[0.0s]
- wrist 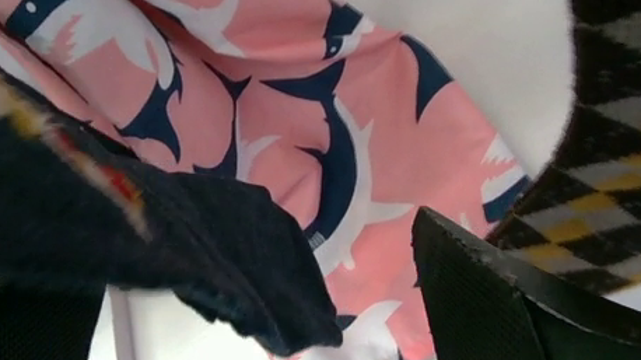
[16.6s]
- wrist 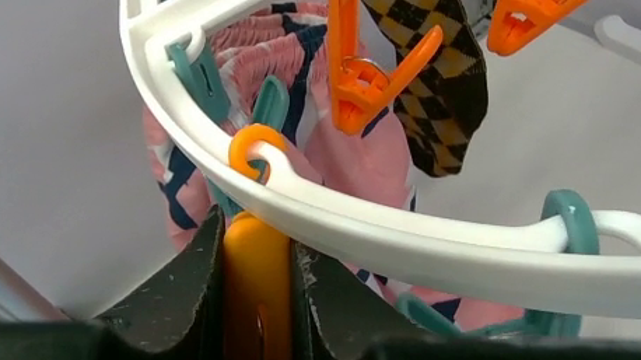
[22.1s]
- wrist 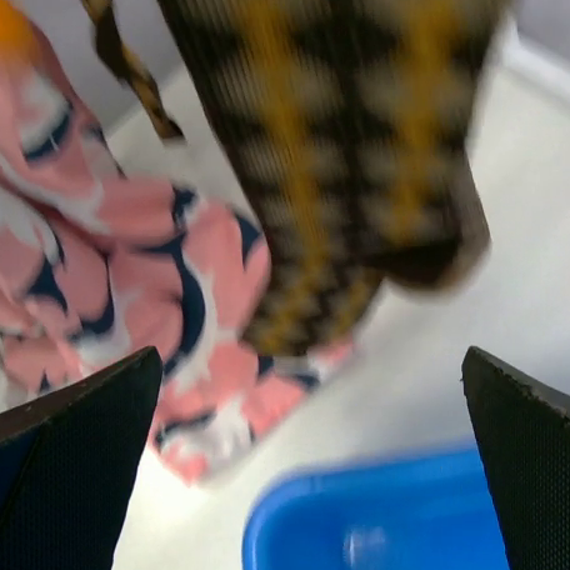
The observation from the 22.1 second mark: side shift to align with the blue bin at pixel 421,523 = right: 3 in
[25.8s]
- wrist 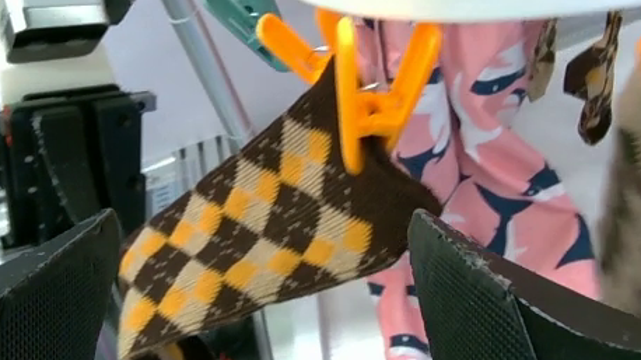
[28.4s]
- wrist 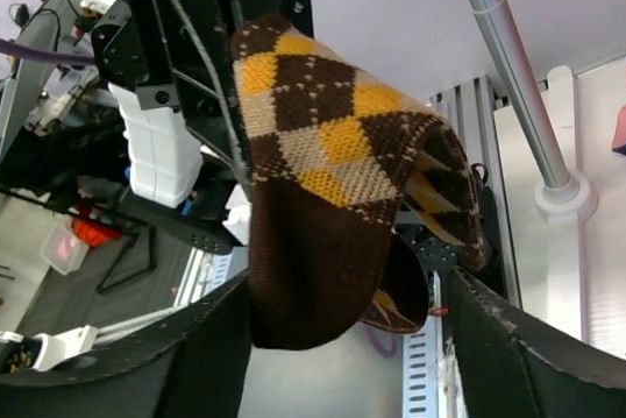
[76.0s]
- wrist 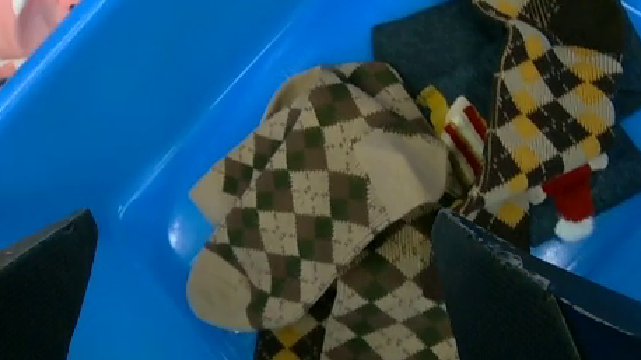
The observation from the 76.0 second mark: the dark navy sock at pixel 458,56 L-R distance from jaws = right: 4 in
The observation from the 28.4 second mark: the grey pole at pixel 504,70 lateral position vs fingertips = right: 4 in
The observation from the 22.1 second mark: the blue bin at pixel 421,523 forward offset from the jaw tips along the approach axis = 1 in
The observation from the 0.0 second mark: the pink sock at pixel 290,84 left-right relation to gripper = right
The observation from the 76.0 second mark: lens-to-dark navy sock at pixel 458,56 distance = 13 in
